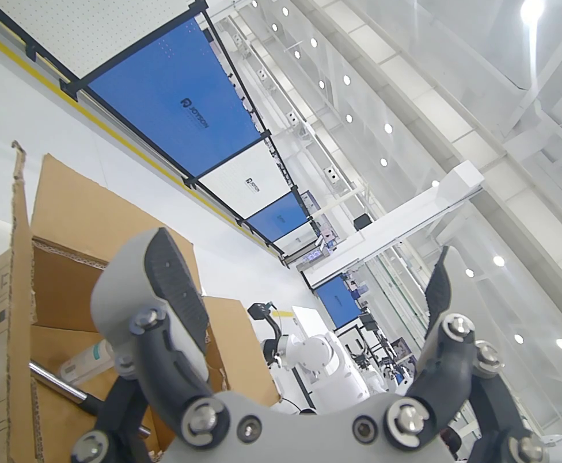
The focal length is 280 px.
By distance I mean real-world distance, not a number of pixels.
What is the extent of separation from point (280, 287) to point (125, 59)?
3.447 metres

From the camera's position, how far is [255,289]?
3.359 metres

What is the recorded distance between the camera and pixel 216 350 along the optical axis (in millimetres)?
501

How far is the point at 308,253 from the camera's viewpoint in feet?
20.625

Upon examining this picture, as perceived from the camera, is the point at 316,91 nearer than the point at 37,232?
No

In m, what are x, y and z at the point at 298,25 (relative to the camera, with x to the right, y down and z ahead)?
(0.474, -5.810, 7.634)

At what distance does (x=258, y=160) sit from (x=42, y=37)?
214.4 cm

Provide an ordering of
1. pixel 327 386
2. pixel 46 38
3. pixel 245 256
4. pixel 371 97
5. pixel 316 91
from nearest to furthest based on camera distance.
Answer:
1. pixel 327 386
2. pixel 46 38
3. pixel 245 256
4. pixel 371 97
5. pixel 316 91

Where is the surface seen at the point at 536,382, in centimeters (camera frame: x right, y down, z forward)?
(563.9, 336.9, 521.9)

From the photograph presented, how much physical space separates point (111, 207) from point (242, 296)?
2.582 metres

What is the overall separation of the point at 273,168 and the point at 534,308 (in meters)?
5.976

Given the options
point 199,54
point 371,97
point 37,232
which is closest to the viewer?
point 37,232

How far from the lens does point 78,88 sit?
6.574ft

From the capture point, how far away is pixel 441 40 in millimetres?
4786

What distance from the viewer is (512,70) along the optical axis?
156.81 inches

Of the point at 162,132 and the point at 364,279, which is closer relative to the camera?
the point at 162,132

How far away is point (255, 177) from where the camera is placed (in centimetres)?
367.1

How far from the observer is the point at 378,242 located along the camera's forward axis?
19.434 ft

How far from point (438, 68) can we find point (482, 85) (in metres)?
0.994

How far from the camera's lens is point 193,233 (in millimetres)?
2629

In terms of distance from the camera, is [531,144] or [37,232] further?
[531,144]

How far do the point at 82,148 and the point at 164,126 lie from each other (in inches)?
35.03

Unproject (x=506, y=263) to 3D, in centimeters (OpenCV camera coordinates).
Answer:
(470.6, 66.3, 522.4)
